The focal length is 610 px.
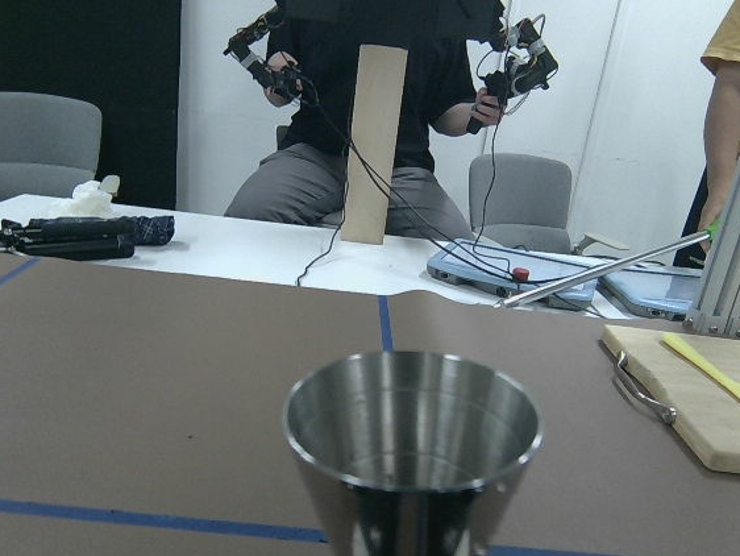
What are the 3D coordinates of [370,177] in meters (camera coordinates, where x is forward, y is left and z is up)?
(1.218, -0.001, 0.200)

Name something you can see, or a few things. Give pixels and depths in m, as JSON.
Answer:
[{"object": "jigger", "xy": [411, 448], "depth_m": 0.219}]

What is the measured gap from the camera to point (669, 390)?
52.8 centimetres

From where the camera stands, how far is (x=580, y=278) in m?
1.09

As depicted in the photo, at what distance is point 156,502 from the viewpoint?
35.0cm

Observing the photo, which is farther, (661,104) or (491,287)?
(661,104)

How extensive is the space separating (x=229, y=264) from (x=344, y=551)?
940 millimetres

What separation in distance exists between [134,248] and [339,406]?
982mm

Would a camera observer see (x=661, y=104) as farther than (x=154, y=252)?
Yes

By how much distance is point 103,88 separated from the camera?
7.450 feet

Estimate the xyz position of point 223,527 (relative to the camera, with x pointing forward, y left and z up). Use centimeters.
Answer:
(33.8, 8.2, -14.0)

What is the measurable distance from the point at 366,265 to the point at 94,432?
2.614 ft

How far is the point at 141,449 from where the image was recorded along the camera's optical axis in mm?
394

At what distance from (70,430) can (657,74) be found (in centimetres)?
266.8

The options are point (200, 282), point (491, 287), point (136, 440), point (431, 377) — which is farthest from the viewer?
point (491, 287)

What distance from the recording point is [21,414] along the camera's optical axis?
416 millimetres

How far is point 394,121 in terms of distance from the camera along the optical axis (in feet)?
4.12

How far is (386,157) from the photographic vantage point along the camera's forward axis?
1.28 metres
